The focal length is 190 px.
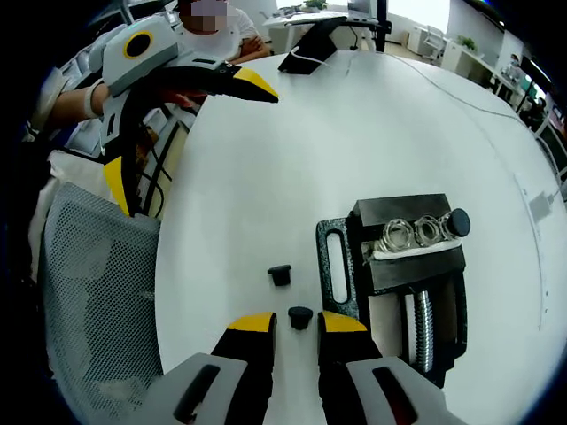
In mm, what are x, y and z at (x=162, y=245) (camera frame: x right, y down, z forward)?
(-153, 24, 180)

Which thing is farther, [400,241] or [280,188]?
[280,188]

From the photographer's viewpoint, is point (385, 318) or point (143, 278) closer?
point (385, 318)

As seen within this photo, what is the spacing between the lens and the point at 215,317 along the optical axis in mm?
144

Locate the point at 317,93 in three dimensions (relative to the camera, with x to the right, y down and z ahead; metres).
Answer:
(0.038, -0.208, 0.242)

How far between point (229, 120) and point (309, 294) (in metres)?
0.260

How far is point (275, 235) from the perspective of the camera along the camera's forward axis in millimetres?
165

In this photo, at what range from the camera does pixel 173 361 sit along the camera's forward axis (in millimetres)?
128

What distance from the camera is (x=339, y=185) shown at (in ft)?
0.575

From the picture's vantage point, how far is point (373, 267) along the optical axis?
4.02 inches

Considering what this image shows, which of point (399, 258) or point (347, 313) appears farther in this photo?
point (347, 313)

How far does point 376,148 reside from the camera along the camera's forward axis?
188 mm

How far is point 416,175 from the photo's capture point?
169 mm

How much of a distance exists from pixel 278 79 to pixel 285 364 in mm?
424

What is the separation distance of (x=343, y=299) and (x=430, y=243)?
7.8 cm

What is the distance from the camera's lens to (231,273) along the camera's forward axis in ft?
0.517

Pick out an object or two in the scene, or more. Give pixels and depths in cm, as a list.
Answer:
- rubber stopper (300, 315): 12.5 cm

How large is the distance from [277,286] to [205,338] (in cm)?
8.9
